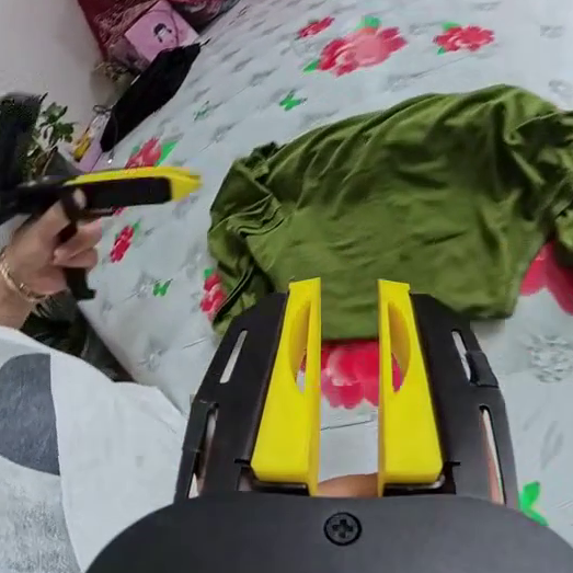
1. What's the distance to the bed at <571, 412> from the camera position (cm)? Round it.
13 cm
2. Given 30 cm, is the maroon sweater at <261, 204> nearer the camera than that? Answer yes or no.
maroon sweater not found
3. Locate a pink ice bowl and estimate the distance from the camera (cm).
no pink ice bowl visible
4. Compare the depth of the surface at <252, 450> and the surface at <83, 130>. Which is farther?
the surface at <83, 130>
